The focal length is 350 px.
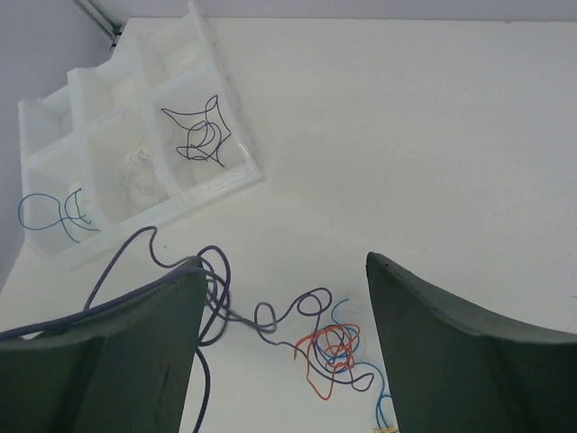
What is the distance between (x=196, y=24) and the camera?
0.56 m

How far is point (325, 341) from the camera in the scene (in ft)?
1.40

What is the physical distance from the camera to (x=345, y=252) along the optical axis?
45.5 cm

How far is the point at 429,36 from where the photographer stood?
0.52 m

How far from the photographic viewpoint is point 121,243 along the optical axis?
1.787 feet

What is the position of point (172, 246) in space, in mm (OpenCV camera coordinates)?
(-173, 42, 524)

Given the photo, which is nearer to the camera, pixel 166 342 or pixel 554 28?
pixel 166 342

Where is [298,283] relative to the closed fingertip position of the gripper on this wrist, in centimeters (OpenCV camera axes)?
(1.5, 6.7, 30.9)

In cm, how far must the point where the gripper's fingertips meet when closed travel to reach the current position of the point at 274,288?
32.5

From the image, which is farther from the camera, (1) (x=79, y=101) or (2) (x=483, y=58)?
(1) (x=79, y=101)

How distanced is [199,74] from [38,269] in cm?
42.0

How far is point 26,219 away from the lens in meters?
0.53

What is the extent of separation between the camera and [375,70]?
526mm

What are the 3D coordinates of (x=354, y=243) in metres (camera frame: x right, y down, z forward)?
(0.086, 0.032, 0.456)

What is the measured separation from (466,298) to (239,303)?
0.925 feet

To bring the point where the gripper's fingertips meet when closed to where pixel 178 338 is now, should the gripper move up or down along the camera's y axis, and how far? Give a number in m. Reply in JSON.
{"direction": "down", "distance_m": 0.021}

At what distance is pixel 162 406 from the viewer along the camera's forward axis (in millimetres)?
98

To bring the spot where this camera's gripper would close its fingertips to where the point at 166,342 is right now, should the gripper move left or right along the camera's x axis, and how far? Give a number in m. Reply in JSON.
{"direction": "left", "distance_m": 0.034}

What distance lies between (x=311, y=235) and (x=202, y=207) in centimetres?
17.5

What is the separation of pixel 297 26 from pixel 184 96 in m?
0.23

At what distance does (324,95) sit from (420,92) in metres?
0.14

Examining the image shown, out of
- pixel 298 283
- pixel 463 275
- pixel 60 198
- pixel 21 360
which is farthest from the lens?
pixel 60 198

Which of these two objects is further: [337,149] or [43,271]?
[43,271]

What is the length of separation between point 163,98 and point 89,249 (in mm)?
259

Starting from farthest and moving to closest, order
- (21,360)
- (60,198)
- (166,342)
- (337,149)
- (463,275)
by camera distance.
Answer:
(60,198) → (337,149) → (463,275) → (166,342) → (21,360)

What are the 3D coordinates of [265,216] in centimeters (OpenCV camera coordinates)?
(-3.3, -0.4, 50.0)

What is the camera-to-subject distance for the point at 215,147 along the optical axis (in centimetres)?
54.9
